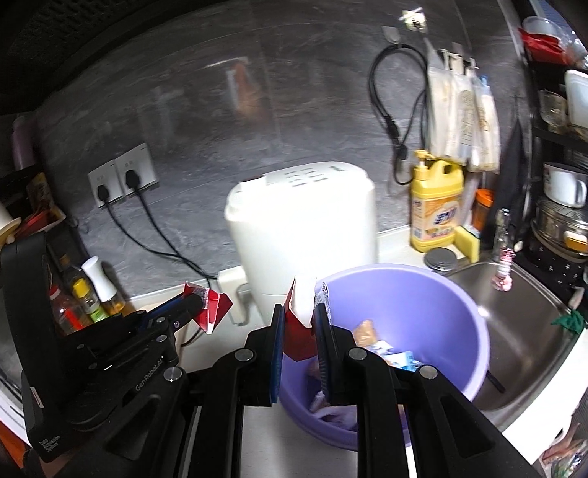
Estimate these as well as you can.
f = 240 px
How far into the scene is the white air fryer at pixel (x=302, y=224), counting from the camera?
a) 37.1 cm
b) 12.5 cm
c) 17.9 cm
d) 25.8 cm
d) 25.8 cm
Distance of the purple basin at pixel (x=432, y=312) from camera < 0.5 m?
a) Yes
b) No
a) Yes
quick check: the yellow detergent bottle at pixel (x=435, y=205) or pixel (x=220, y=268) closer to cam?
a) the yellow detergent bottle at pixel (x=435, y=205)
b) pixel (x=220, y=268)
a) the yellow detergent bottle at pixel (x=435, y=205)
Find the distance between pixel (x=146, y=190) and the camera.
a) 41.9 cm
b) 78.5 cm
a) 41.9 cm
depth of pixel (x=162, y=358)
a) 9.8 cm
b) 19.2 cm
a) 9.8 cm
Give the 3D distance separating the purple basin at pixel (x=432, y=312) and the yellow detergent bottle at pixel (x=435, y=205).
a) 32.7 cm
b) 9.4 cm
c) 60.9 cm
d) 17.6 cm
a) 32.7 cm
